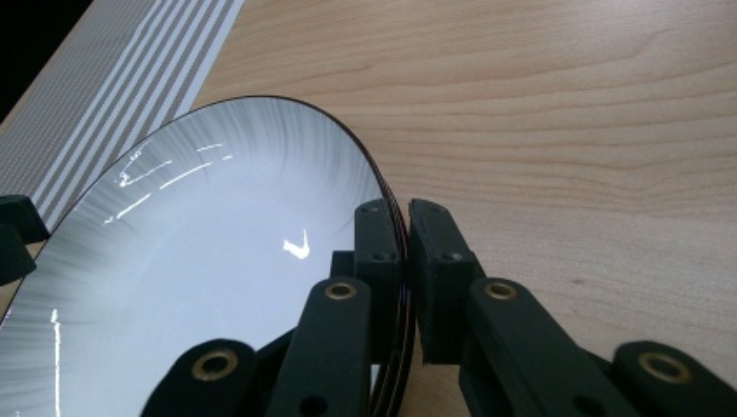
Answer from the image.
Query: Estimate how far from the lens point column 593, row 131 is. Use a full sentence.
Result: In this image, the depth of point column 593, row 131 is roughly 5.8 in.
Query: If I drew a straight line from point column 508, row 193 to point column 219, row 301, how long would it be? Use a full sentence.
Result: Going straight from point column 508, row 193 to point column 219, row 301 covers 5.2 in.
Query: Tell me how far into the scene point column 696, row 244 sits, measured from the camera. Use a full sentence.
Result: The estimated depth of point column 696, row 244 from the camera is 4.7 in.
Query: Compare point column 628, row 245 with point column 219, row 301: which one is closer to the camera? Use a full sentence.
Result: Out of point column 628, row 245 and point column 219, row 301, closest to the camera is point column 628, row 245.
Query: Which is closer to where the photo was taken from, point column 508, row 193 or point column 433, row 258? Use a full sentence.
Result: Of point column 508, row 193 and point column 433, row 258, the shallower in depth is point column 433, row 258.
